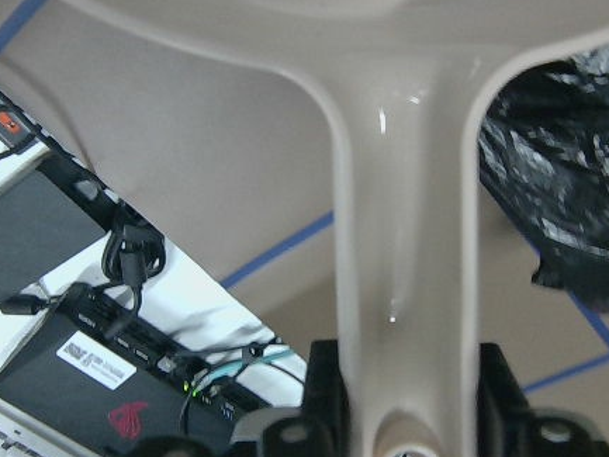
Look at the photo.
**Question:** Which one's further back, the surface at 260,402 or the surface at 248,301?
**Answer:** surface at 260,402

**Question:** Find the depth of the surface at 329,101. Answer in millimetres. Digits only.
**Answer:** 152

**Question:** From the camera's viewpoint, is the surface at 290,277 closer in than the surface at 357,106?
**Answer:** no

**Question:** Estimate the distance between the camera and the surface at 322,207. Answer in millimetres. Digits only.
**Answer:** 494

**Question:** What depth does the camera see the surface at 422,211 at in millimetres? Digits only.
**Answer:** 155

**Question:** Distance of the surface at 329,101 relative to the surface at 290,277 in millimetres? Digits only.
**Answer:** 397

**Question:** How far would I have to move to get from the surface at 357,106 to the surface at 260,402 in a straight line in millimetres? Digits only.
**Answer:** 637

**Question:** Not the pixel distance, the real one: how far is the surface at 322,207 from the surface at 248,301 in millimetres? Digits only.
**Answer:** 123

